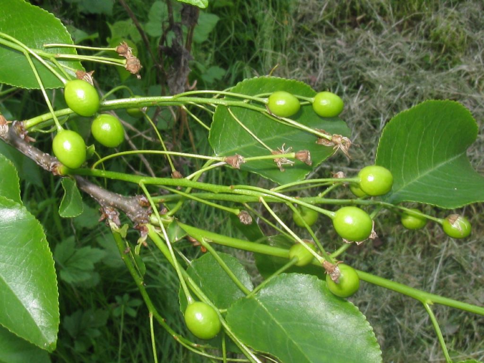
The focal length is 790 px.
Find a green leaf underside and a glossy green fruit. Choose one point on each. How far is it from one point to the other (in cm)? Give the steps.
Green leaf underside: pixel (271, 131), depth: about 20.9 cm
Glossy green fruit: pixel (69, 148), depth: about 17.4 cm
Offset across the image: about 4.6 cm
Depth offset = 20.9 - 17.4 = 3.5 cm
Distance = sqrt(offset across the image^2 + depth offset^2) = sqrt(4.6^2 + 3.5^2) = 5.8 cm
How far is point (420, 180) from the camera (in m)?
0.211
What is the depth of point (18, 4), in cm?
18.8
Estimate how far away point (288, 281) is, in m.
0.182
